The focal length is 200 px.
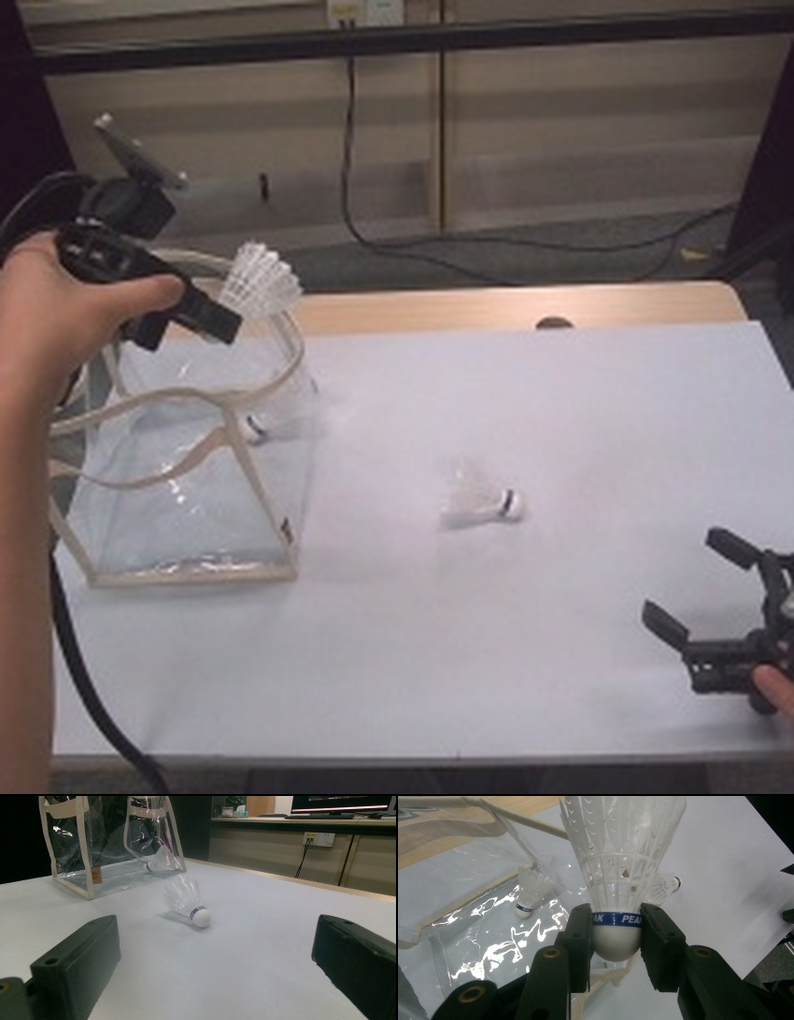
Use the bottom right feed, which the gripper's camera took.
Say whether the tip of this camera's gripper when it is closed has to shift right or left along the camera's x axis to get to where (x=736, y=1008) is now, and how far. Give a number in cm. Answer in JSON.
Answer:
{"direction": "right", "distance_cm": 2.4}

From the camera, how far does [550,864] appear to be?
37.5 cm

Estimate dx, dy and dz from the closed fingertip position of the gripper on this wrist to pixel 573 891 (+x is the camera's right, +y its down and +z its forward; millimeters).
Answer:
(-51, -38, 259)

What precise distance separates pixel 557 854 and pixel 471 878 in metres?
0.15

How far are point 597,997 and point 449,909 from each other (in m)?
0.28

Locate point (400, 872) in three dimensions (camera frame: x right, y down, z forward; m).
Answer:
(-0.313, -0.058, 0.322)

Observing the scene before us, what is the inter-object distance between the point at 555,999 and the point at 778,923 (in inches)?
22.77

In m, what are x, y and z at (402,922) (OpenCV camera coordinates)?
(-0.296, 0.022, 0.307)

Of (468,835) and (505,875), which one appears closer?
(468,835)

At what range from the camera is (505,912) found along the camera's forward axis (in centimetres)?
34.0

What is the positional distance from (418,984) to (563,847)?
318 millimetres

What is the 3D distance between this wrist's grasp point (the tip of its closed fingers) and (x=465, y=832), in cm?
19.9

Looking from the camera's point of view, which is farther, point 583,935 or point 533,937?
point 533,937

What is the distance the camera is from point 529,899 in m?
0.32

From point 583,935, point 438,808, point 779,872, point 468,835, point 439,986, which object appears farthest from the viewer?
point 779,872

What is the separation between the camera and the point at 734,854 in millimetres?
469

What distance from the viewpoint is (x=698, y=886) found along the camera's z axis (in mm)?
431

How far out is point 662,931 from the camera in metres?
0.08

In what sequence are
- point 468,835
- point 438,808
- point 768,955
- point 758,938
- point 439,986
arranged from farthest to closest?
1. point 768,955
2. point 758,938
3. point 439,986
4. point 468,835
5. point 438,808

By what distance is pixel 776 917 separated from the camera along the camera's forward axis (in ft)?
1.48

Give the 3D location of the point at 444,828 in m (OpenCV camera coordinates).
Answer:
(-0.155, -0.082, 0.206)

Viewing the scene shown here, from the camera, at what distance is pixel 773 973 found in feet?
3.86

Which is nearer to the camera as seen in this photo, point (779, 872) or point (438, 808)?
point (438, 808)

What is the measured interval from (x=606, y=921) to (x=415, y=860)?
1.291 feet

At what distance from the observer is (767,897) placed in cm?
46.0

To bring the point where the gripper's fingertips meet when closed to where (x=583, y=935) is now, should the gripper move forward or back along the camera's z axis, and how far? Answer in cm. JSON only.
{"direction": "back", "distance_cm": 3.7}

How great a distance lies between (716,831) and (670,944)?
1.688 ft
